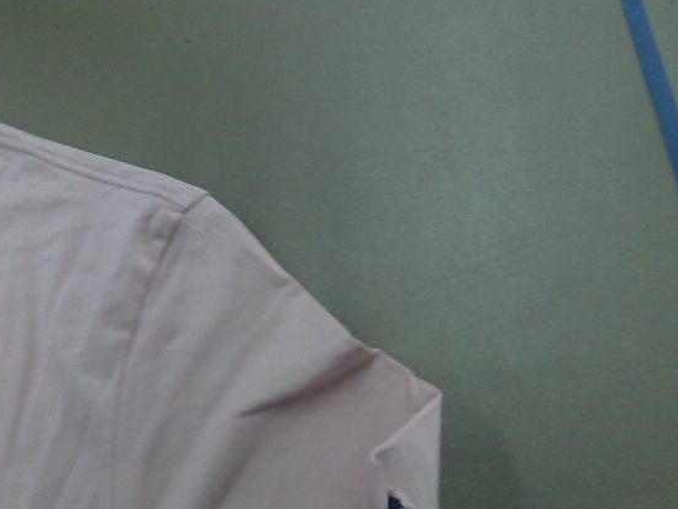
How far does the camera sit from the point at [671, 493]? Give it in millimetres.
183
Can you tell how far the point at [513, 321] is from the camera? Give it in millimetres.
212
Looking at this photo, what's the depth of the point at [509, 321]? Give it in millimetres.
212
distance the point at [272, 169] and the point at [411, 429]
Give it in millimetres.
126
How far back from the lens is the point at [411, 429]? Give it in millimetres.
184
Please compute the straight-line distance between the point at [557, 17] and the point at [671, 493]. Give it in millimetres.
209
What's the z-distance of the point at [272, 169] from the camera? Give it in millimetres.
250
